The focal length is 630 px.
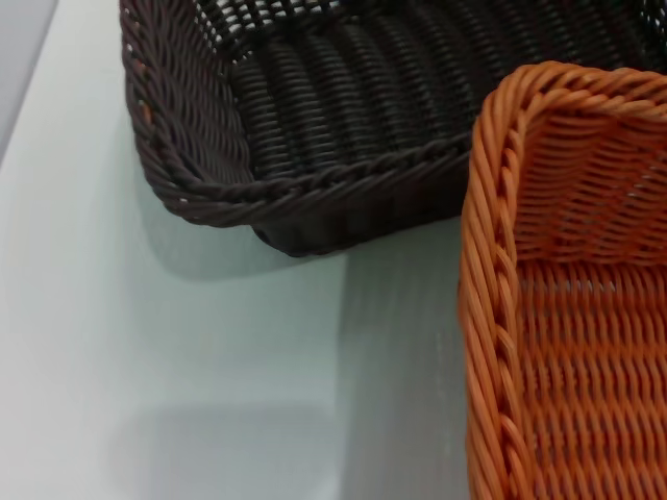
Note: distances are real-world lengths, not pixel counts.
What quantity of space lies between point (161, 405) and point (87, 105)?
0.809 feet

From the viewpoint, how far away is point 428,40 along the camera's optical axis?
1.541 feet

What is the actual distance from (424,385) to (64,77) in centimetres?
36.8

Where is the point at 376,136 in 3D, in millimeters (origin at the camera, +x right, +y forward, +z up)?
(35, 438, 80)

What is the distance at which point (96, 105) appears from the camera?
494 millimetres

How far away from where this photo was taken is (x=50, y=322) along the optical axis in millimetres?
417

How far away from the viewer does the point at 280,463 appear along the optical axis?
1.181 ft

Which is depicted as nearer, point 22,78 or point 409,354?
point 409,354

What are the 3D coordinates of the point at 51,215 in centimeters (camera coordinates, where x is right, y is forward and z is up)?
(-19.4, 45.1, 2.7)

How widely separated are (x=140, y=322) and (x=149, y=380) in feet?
0.128

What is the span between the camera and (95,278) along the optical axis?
16.83 inches

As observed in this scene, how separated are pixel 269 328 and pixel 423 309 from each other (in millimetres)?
96

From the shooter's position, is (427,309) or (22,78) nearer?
(427,309)

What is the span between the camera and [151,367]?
40.0cm

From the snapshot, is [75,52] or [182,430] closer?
[182,430]

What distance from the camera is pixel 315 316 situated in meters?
0.391

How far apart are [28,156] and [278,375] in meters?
0.257

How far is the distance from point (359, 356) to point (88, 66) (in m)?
0.329

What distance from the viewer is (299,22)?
48.4 centimetres

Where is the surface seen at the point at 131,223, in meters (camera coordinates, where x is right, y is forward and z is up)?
(-0.134, 0.439, 0.020)

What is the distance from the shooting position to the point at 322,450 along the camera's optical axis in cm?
36.0
